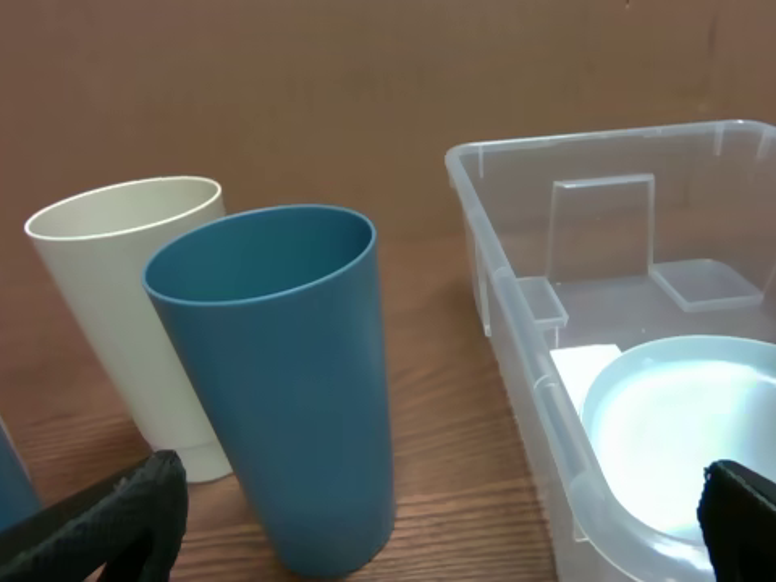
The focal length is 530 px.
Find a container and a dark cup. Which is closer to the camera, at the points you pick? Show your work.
Container: at (660, 233), depth ≈ 48.7 cm
Dark cup: at (311, 466), depth ≈ 21.5 cm
Comparison: 21.5 < 48.7
Closer: dark cup
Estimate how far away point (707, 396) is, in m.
0.32
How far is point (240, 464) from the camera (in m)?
0.22
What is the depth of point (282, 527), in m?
0.24
